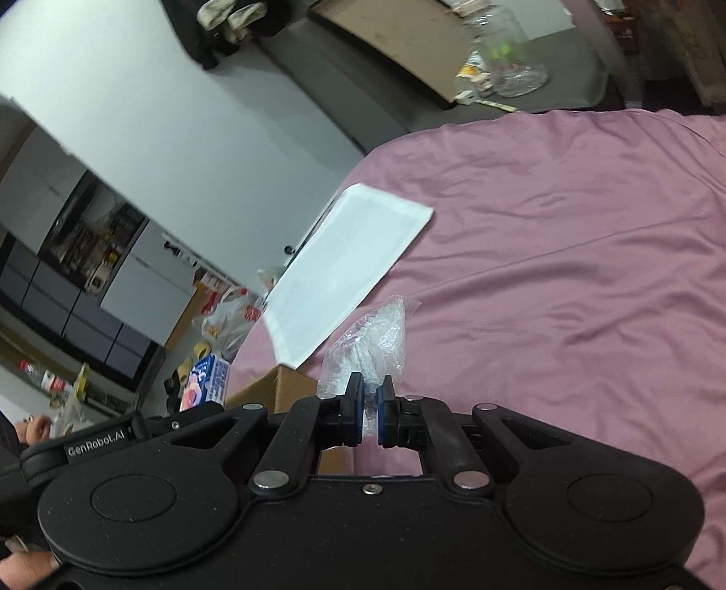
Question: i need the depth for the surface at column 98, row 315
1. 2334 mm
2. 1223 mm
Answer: 1.

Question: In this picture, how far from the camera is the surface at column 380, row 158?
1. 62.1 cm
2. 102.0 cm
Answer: 1.

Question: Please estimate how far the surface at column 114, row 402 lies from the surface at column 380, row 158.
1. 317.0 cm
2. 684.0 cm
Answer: 1.

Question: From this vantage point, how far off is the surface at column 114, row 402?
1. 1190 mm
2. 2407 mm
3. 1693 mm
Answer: 2.

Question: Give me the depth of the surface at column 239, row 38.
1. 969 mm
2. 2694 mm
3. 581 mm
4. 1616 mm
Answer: 1.

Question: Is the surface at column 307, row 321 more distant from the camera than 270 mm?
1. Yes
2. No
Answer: 1.

